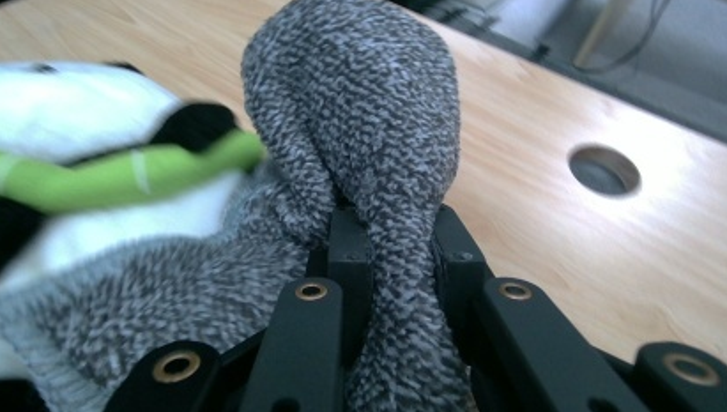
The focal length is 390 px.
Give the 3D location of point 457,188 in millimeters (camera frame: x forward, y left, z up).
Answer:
(267, -65, 12)

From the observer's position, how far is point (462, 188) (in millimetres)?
267

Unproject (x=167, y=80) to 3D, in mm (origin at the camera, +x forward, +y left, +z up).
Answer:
(325, 168, 107)

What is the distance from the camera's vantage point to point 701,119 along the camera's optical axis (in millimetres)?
1267

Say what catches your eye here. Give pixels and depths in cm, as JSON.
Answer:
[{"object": "grey knitted sock", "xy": [356, 174], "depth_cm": 9.3}]

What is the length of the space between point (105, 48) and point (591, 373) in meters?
0.43

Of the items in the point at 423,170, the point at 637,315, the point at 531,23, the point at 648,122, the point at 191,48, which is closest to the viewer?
the point at 423,170

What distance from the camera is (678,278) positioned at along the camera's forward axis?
9.14 inches

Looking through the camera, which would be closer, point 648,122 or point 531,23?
point 648,122

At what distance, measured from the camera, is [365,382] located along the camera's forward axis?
0.241ft

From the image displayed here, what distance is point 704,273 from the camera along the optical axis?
235 millimetres

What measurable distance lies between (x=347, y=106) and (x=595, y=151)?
27.1 cm

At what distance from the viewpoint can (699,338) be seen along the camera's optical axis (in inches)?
8.33

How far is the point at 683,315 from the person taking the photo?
21.9 cm

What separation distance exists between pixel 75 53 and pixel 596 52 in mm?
1654

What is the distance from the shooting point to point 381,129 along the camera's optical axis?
91mm

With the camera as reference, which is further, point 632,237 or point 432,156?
point 632,237

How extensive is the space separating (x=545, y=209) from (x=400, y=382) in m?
0.22
